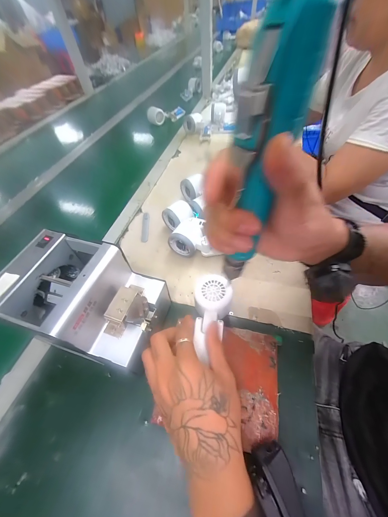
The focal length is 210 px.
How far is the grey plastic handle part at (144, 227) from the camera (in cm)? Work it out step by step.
Edges: (146, 212), (144, 242)
True size ~ 7.3 cm
Apparent size = sqrt((146 - 144)**2 + (242 - 212)**2) = 30 px
Distance = focal length * true size / apparent size = 210 * 7.3 / 30 = 51.1 cm
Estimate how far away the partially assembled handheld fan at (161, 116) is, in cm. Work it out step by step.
Edges: (146, 113), (185, 114)
True size ~ 15.9 cm
Apparent size = sqrt((185 - 146)**2 + (114 - 113)**2) = 39 px
Distance = focal length * true size / apparent size = 210 * 15.9 / 39 = 85.6 cm
